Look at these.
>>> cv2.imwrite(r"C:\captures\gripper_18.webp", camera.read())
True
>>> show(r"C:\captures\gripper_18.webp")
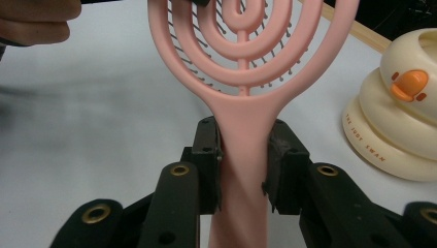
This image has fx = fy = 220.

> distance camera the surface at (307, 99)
Approximately 262 millimetres
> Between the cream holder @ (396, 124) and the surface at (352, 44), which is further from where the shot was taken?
The surface at (352, 44)
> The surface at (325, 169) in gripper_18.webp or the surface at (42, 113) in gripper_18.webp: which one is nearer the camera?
The surface at (325, 169) in gripper_18.webp
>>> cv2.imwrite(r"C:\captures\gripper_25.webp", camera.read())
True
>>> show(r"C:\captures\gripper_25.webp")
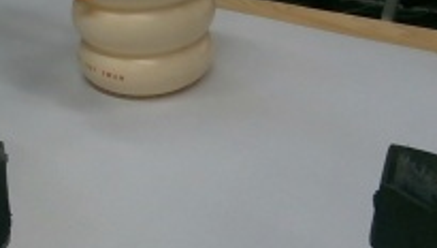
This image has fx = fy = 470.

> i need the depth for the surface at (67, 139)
Approximately 284 millimetres
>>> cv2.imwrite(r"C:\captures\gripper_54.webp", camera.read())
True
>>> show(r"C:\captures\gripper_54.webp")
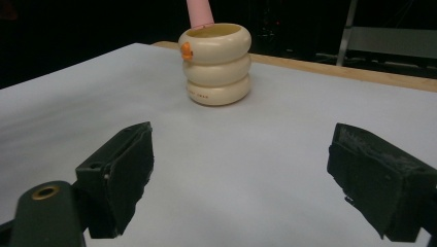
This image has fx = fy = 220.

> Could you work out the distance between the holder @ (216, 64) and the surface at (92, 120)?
Approximately 206 millimetres
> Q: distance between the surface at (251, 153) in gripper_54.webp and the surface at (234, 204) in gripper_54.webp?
Approximately 67 millimetres
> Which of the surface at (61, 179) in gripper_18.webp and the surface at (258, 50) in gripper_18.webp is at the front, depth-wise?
The surface at (258, 50) in gripper_18.webp
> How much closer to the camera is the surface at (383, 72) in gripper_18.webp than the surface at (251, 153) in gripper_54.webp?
72 millimetres
